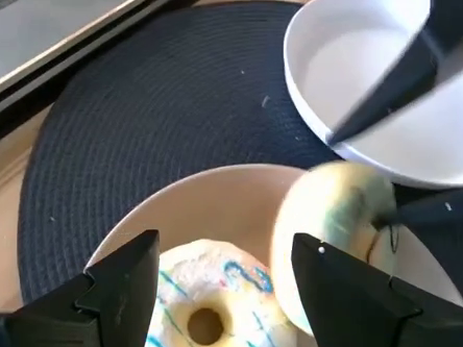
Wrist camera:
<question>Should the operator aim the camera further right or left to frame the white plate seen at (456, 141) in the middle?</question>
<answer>Right.</answer>
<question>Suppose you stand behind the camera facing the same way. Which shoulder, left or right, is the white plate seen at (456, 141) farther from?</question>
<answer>Left.</answer>
